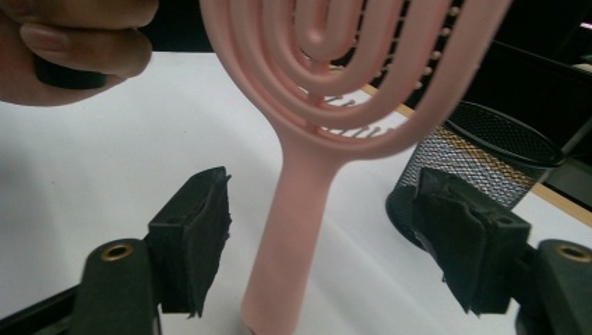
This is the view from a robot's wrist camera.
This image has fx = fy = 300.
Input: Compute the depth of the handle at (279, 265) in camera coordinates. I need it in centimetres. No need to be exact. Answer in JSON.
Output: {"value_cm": 12}
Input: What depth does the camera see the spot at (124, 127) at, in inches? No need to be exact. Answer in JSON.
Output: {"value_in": 11}
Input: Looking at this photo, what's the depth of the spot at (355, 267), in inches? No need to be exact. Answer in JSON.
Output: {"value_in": 8}
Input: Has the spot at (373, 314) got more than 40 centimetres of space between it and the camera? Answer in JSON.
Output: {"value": false}
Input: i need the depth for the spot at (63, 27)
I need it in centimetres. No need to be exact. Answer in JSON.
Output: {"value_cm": 11}
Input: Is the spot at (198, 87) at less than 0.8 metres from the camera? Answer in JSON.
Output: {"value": true}
